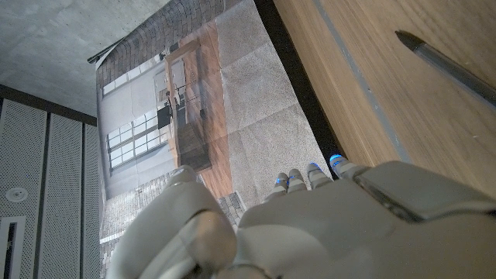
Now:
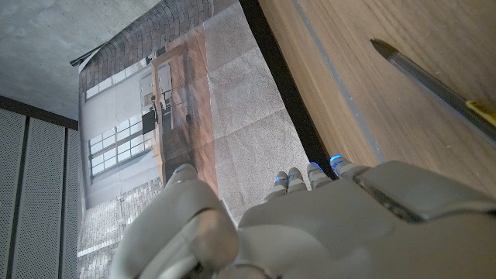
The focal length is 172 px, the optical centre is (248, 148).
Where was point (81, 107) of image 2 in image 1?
[99, 102]
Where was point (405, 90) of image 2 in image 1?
[431, 81]
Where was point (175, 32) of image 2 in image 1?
[188, 27]
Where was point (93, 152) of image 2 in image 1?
[111, 146]
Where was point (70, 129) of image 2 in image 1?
[87, 125]
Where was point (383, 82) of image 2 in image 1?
[406, 74]
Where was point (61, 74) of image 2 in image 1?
[78, 71]
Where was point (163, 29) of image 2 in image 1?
[176, 25]
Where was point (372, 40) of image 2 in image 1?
[397, 32]
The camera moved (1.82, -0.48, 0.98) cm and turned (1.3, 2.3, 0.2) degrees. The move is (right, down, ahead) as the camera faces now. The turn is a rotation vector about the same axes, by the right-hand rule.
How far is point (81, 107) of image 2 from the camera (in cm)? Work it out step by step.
Match in image 1: (99, 102)
Lens distortion: small
With the camera's turn undone = (99, 102) rotated by (-1.3, -2.3, -0.2) degrees = (87, 105)
Parallax in x = 87 − 81 = 6 px, too small to triangulate
Estimated depth ≈ 74.7 cm
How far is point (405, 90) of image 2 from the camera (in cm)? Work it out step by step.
Match in image 1: (431, 81)
Lens distortion: small, but non-square pixels can throw off triangulation
Estimated depth ≈ 14.9 cm
